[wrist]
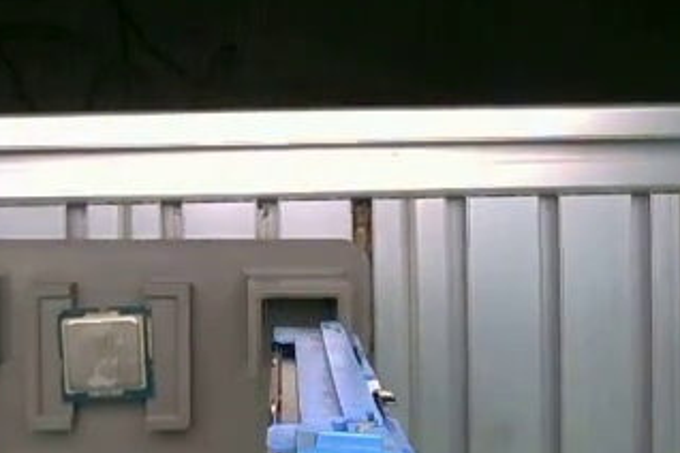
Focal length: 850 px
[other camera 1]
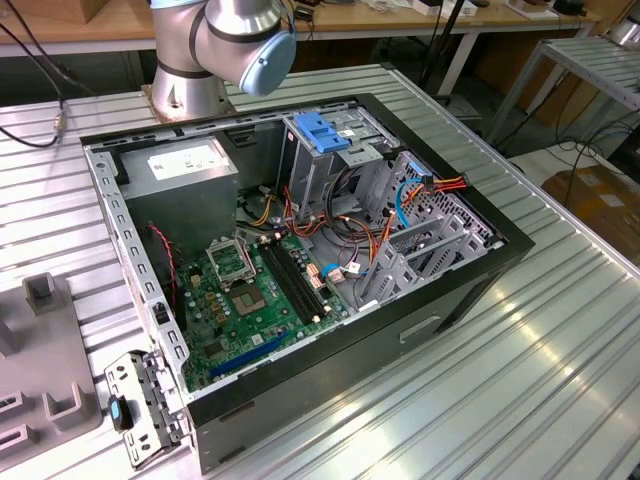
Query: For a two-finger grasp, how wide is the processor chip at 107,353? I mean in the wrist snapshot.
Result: 1.4 inches
